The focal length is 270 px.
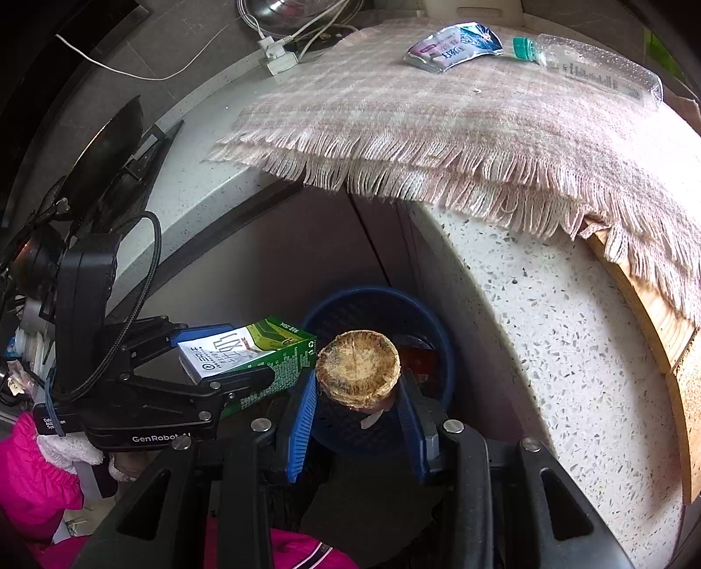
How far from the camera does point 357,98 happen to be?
0.615ft

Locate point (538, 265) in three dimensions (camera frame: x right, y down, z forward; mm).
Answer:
(86, -18, 103)

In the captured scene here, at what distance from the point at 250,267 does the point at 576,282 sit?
35.3cm

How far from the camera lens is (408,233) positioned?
0.344m

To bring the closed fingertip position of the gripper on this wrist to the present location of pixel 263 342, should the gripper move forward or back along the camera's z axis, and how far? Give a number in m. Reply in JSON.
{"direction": "forward", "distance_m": 0.079}

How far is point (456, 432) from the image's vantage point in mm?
70

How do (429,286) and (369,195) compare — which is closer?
(369,195)

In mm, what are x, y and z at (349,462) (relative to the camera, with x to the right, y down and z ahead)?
(-12, 538, 800)

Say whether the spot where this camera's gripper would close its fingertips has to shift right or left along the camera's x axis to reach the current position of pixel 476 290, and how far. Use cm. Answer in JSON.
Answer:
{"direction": "right", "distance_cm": 5.3}

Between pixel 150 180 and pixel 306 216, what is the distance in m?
0.281

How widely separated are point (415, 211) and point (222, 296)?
0.324 metres

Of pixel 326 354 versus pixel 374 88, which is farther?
pixel 374 88

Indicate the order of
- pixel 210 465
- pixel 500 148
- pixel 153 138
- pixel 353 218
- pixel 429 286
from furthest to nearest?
pixel 153 138 → pixel 429 286 → pixel 353 218 → pixel 500 148 → pixel 210 465

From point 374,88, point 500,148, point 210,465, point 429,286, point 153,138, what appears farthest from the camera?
point 153,138

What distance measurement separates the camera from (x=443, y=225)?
126mm

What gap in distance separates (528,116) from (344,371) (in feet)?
0.626

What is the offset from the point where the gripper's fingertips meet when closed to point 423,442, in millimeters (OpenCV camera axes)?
(19, 4, -60)

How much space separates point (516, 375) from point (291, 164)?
0.704 feet

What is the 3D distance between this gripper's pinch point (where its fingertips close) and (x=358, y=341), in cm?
2.0

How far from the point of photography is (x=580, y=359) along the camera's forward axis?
0.272 feet

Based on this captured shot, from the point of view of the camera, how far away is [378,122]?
0.166 metres

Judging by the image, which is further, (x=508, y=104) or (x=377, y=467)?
(x=377, y=467)

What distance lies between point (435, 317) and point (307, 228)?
200 millimetres

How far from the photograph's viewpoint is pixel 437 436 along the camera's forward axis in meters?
0.070

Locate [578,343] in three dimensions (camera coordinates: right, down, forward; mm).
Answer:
(97, 17, 85)

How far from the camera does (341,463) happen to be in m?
0.806

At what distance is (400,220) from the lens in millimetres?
366
